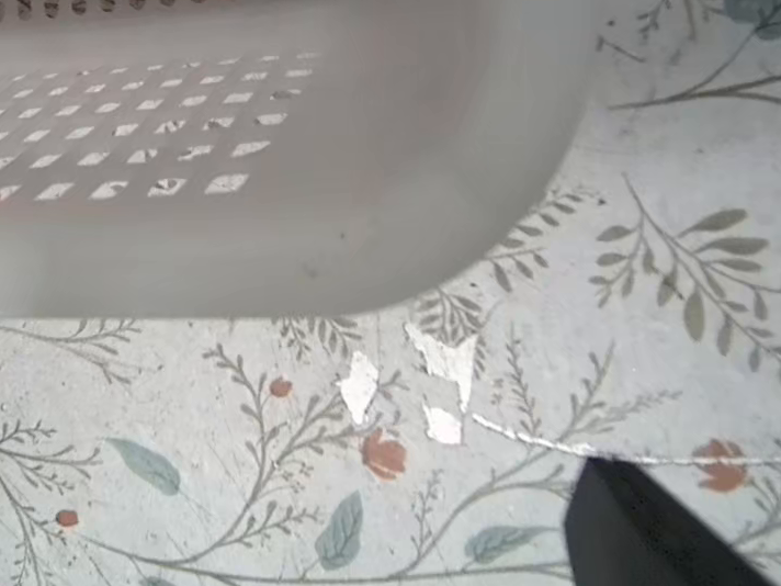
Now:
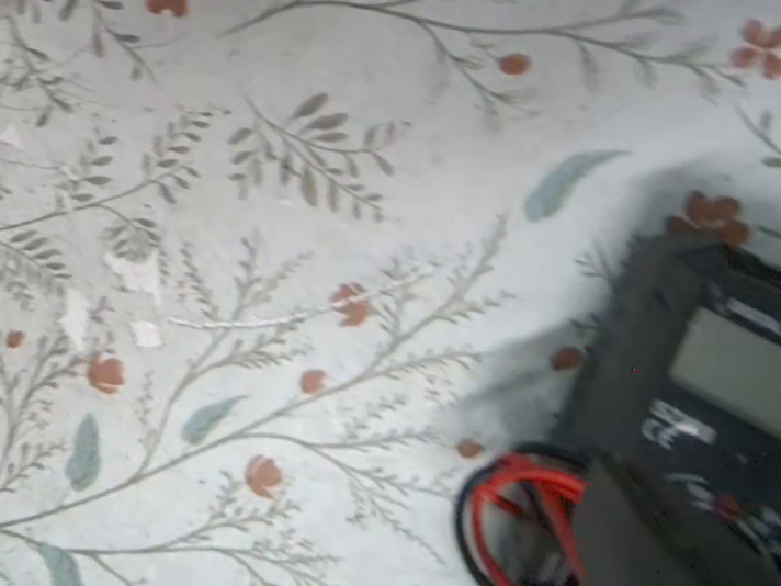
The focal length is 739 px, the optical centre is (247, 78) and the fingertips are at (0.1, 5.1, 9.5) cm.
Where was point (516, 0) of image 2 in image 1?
out of view
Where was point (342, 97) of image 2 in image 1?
[767, 220]
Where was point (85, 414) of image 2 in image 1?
[350, 491]
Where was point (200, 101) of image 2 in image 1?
[568, 180]
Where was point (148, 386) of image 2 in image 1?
[434, 484]
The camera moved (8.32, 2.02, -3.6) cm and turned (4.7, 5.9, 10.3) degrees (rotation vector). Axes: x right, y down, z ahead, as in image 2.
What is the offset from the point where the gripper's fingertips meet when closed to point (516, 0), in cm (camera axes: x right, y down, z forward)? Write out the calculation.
In image 1: out of view, so can't triangulate
Depth by eye ≈ 21.3 cm
Right of the camera ≈ 7.8 cm
Down from the camera ≈ -2.1 cm
Offset = (right, down, depth) - fingertips = (7.8, -2.1, 21.3) - (0.1, 5.1, 9.5) = (7.7, -7.2, 11.8) cm
Between the fingers? no
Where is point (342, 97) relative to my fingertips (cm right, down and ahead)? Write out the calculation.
In image 1: (767, 220)
Lens distortion: small
Without the rotation = (767, 220) rotated by (-4.7, -5.9, -10.3) degrees = (688, 188)
Disparity in x = 688 - 342 = 346 px
Pixels from centre = 688 - 247 = 441 px
Depth = (focal length × move right - pixels from centre × move ahead) / disparity = (739 × 8.32 - 441 × (-3.6)) / 346 = (6148.48 - (-1587.6)) / 346 = 7736.08 / 346 = 22.4 cm
Right of the camera = (x - centre x) × depth / focal length = (342 - 247) × 22.4 / 739 = 2.9 cm
Down from the camera = (y - centre y) × depth / focal length = (97 - 78) × 22.4 / 739 = 0.6 cm
Offset = (right, down, depth) - fingertips = (2.9, 0.6, 22.4) - (0.1, 5.1, 9.5) = (2.8, -4.5, 12.9) cm
Between the fingers? no
